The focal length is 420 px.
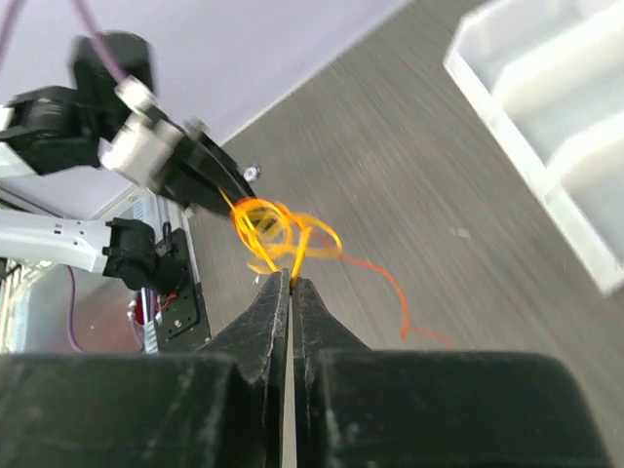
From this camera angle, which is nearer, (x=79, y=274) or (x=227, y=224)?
(x=227, y=224)

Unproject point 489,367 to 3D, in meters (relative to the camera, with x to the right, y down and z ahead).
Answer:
(0.014, 0.011, 0.034)

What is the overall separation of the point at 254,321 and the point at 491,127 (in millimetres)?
499

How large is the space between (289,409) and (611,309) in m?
0.411

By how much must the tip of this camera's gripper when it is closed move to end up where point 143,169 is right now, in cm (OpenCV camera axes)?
(-12.9, -7.0, 18.9)

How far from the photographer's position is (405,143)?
60.6 cm

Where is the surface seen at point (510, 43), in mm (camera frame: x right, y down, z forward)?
(263, -253, 563)

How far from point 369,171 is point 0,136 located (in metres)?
0.441

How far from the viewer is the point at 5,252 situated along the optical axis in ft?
1.751

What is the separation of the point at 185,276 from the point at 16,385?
692 millimetres

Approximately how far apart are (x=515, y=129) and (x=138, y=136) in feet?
1.301

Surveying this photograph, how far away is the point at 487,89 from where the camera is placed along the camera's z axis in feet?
1.871

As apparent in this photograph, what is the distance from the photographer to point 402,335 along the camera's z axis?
19.16 inches

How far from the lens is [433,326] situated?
1.557 ft

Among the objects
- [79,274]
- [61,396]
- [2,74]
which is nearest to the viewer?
[61,396]

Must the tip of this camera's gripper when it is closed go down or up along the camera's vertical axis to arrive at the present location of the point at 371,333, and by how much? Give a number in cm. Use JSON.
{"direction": "down", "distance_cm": 10.2}

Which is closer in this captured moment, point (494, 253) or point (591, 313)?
point (591, 313)

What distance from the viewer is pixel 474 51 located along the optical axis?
56.0 cm

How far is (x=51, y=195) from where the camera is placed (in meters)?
0.867

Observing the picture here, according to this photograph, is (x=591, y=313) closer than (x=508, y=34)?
Yes

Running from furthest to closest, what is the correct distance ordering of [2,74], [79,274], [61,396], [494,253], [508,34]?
[79,274], [2,74], [508,34], [494,253], [61,396]

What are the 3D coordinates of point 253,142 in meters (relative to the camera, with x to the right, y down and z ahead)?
(-0.110, -0.169, 0.782)

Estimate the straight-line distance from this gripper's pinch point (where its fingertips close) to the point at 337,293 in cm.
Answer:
41.0

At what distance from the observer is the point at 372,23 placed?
797 mm

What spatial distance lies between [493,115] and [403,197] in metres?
0.146

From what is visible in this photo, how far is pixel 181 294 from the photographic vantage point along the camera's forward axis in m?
0.685

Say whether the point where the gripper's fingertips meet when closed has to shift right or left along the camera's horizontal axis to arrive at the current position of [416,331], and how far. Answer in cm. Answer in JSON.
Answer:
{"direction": "right", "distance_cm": 12.6}
